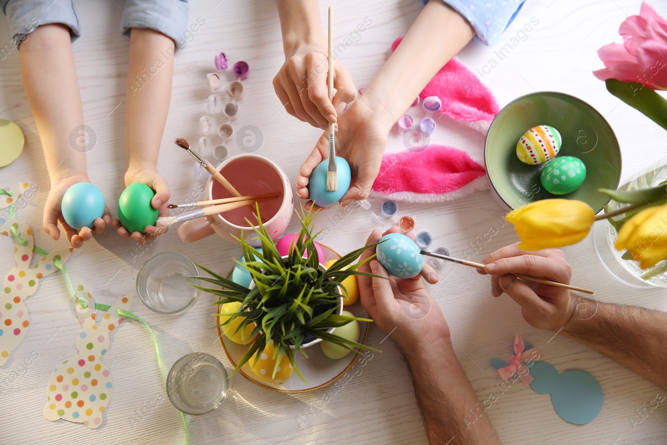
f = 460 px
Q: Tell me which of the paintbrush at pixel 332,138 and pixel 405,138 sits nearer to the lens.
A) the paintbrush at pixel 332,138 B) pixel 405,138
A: A
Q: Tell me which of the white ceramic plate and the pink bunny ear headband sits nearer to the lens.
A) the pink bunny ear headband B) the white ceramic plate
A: B
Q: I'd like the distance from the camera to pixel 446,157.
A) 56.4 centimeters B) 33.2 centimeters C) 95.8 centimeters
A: A
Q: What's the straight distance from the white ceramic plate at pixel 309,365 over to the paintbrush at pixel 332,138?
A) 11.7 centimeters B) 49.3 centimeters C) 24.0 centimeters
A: C
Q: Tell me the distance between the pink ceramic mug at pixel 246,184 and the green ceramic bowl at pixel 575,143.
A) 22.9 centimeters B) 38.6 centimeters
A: B
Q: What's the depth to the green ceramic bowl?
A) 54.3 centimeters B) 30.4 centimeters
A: A
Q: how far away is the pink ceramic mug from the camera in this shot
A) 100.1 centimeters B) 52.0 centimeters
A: B
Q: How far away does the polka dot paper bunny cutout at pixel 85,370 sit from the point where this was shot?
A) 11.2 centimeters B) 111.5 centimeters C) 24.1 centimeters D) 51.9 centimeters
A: D
